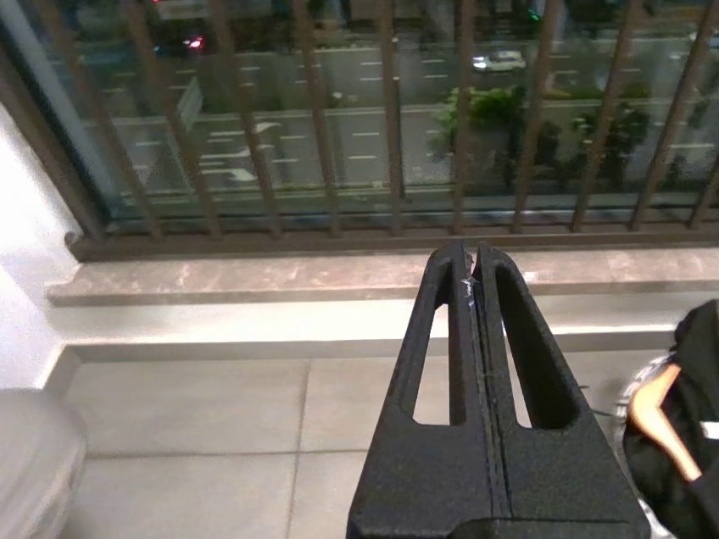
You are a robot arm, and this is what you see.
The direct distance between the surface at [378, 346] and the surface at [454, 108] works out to 59.6 cm.
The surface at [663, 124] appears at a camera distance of 95.4 cm.
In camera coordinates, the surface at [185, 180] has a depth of 113.3 cm.
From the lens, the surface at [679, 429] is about 81.7 cm away.
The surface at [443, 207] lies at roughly 114.1 cm from the camera.
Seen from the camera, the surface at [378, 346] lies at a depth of 131.4 cm.
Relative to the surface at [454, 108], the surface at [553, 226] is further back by 17.1 cm.
